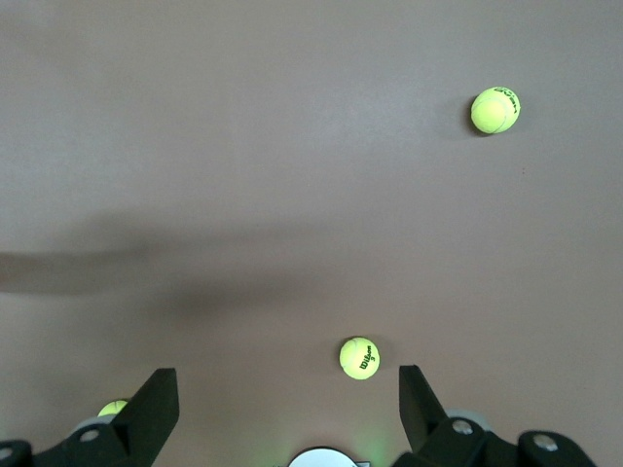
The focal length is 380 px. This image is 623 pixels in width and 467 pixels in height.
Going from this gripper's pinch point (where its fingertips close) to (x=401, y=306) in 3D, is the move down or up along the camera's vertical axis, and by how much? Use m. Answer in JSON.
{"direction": "down", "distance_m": 0.068}

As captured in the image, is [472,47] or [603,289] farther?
[603,289]

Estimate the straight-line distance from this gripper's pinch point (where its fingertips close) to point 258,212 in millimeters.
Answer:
497

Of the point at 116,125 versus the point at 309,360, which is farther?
the point at 309,360

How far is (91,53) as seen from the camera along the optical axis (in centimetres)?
60.1

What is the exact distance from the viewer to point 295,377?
70.2 centimetres

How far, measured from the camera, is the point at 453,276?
65.5 centimetres

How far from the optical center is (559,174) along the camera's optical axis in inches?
24.19

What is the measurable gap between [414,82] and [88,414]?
0.86 meters

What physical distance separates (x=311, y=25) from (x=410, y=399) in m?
0.59

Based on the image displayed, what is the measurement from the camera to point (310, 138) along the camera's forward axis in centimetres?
61.7

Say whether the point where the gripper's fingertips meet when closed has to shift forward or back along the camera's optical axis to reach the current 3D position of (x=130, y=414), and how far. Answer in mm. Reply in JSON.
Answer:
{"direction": "back", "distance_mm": 47}

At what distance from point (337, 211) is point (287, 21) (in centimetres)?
30.9

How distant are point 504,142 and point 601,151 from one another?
0.16 m

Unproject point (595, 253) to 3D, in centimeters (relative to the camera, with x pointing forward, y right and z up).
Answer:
(63.8, 48.2, -3.1)

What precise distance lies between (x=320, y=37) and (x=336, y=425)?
689 mm

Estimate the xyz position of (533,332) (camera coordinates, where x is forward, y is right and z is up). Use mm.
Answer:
(670, 395, -174)

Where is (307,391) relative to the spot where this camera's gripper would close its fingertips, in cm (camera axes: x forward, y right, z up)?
(54.3, -0.2, -23.5)

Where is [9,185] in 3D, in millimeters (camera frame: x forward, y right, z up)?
(647, -528, 86)

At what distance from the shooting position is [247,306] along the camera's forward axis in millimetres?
678

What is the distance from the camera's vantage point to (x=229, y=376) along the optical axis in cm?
70.6

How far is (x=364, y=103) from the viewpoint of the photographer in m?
0.60

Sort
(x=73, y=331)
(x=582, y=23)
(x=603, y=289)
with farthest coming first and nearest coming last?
(x=73, y=331), (x=603, y=289), (x=582, y=23)

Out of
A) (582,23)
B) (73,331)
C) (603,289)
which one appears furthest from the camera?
(73,331)

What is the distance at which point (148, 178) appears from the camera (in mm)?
638

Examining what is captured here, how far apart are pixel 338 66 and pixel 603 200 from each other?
19.31 inches

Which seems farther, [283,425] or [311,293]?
[283,425]
